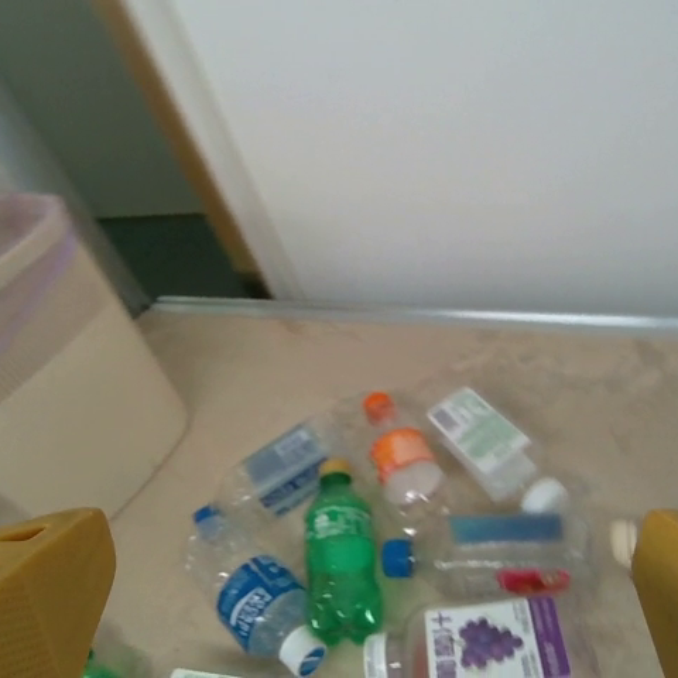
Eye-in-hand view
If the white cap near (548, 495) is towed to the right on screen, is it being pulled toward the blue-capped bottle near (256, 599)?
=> no
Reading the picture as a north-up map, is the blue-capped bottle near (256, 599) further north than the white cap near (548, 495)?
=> no
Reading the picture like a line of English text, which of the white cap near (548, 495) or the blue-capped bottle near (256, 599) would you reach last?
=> the white cap
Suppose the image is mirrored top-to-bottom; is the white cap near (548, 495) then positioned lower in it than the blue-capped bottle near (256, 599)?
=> yes
